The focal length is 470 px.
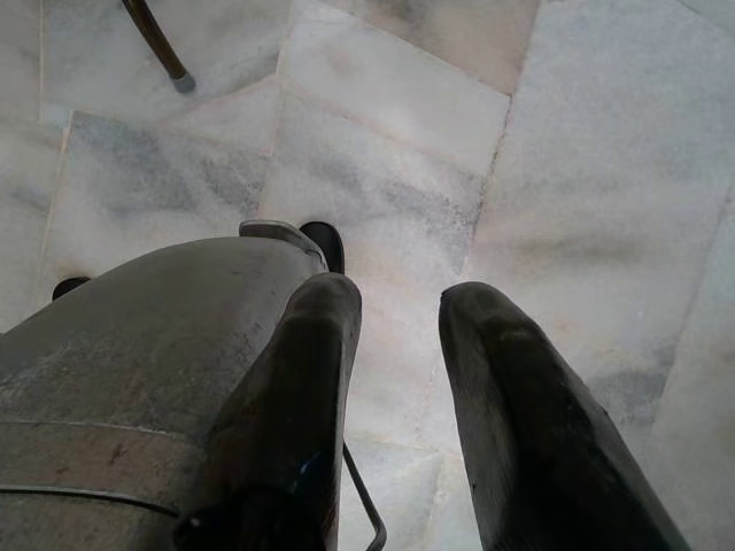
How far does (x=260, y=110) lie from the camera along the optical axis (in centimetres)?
60.5

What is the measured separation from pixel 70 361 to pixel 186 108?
574 mm

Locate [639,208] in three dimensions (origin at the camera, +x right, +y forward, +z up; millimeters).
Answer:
(371, 622, 84)

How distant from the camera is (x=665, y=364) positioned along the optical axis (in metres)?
0.642

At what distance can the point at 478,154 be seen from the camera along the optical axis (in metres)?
0.613

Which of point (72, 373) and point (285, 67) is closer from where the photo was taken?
point (72, 373)

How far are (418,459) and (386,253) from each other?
293mm

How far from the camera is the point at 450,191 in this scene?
2.023 feet

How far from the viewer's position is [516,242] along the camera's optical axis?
62.3 centimetres

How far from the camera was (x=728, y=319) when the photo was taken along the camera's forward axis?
0.636 m

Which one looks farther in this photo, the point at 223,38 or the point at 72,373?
the point at 223,38

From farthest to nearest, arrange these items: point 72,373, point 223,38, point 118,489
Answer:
point 223,38 > point 72,373 > point 118,489

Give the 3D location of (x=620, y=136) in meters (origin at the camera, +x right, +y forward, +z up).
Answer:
(0.341, 0.613, 0.179)

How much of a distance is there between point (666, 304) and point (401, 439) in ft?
1.347

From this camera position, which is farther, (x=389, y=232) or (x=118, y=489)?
(x=389, y=232)

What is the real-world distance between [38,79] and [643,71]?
79.0 cm

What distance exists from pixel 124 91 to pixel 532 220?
56.2cm

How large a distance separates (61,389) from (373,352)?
1.802 feet

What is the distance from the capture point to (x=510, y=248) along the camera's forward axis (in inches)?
24.55

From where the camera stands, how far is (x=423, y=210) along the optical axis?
0.618 metres

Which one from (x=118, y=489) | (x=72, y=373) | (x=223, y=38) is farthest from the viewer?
(x=223, y=38)

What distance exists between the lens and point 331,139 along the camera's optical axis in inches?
23.96

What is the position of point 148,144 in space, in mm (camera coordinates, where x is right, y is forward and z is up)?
(-283, 608, 166)
